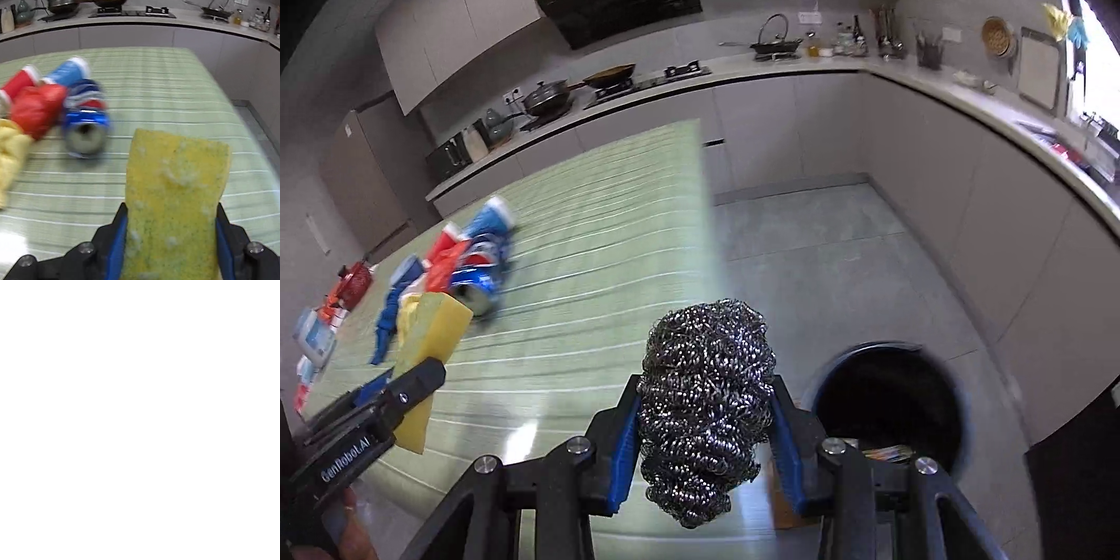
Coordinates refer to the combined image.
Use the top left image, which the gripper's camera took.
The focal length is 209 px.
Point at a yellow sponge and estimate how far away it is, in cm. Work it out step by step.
Position in the image: (175, 216)
Edges: (127, 215), (215, 221)
Size in pixels = sqrt((215 - 127)^2 + (221 - 215)^2) = 88 px
True size ≈ 4.6 cm
Distance from the camera = focal length * true size / size in pixels = 209 * 4.6 / 88 = 10.9 cm
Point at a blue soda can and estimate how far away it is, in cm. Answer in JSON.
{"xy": [86, 126], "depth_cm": 21.5}
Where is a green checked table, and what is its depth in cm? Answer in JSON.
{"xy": [141, 93], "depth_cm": 37.3}
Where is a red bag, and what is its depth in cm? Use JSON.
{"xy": [38, 110], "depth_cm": 24.4}
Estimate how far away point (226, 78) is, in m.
1.85
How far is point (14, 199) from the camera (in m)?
0.19
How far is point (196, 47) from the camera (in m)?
1.60
